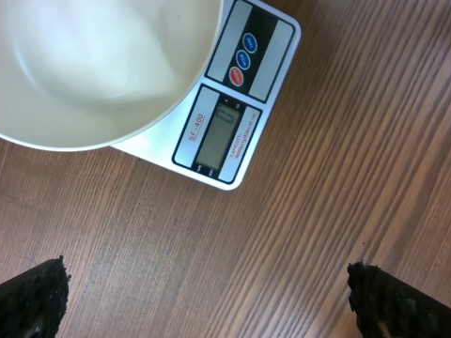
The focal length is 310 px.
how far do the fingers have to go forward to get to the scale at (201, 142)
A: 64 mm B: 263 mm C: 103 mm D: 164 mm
D: 164 mm
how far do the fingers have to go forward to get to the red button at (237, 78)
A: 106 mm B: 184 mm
B: 184 mm
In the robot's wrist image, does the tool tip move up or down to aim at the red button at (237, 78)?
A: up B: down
A: up
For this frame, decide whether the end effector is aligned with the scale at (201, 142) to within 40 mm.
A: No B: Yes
B: Yes
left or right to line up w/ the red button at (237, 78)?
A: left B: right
B: right
